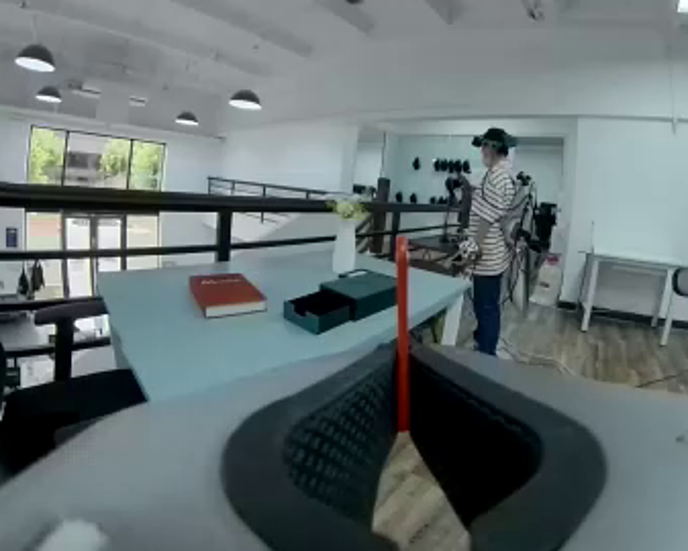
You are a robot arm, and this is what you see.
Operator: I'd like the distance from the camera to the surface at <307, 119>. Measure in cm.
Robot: Approximately 523.6 cm.
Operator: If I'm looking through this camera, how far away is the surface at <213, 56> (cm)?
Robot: About 463.8 cm from the camera.
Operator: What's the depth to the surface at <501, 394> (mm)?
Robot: Depth: 74 mm.
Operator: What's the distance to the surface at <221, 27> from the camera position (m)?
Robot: Estimated at 3.852 m.
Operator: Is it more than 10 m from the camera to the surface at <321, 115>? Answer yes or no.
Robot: no
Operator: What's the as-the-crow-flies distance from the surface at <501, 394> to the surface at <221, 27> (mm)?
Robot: approx 5828 mm
